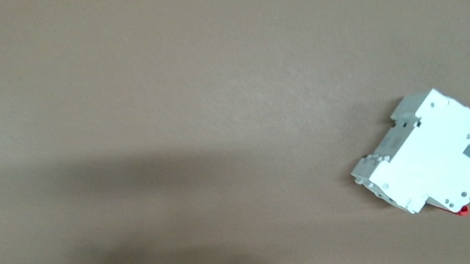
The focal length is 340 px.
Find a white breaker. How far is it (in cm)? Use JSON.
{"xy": [425, 162], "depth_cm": 22.8}
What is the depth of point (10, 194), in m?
0.27
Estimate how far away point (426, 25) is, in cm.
25.0
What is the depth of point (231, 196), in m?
0.27
